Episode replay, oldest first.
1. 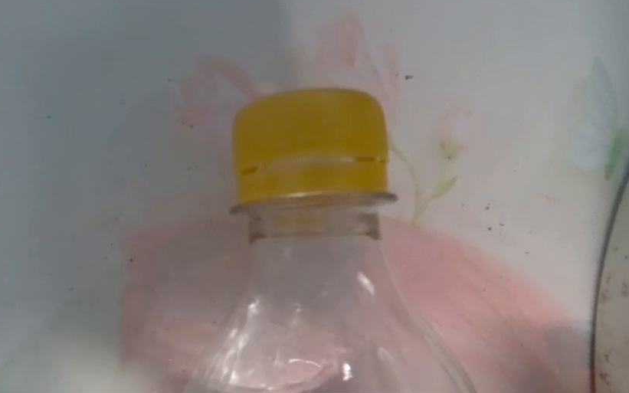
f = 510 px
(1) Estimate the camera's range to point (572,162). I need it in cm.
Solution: 17.3 cm
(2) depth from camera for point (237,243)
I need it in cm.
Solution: 13.0 cm
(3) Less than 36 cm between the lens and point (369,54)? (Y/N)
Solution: Y
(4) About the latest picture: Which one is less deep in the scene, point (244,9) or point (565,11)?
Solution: Point (244,9)
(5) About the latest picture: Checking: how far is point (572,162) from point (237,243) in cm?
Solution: 11.1 cm
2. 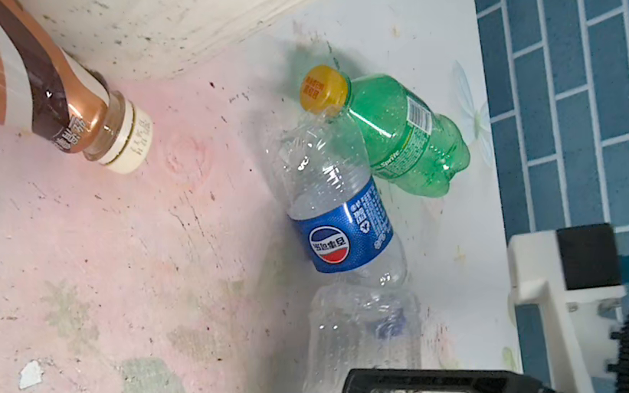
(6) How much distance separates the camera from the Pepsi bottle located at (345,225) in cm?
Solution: 33.0 cm
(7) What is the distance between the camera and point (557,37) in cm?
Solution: 67.1 cm
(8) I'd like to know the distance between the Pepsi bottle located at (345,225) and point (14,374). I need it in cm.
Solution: 20.0 cm
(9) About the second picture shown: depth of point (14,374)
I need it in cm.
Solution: 21.2 cm
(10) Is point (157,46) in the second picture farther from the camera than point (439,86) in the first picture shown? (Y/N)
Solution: Y
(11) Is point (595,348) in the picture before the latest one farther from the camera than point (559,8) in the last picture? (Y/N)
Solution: N
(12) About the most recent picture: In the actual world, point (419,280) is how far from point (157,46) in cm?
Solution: 31.3 cm
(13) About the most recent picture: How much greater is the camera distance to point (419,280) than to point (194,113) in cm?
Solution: 15.5 cm
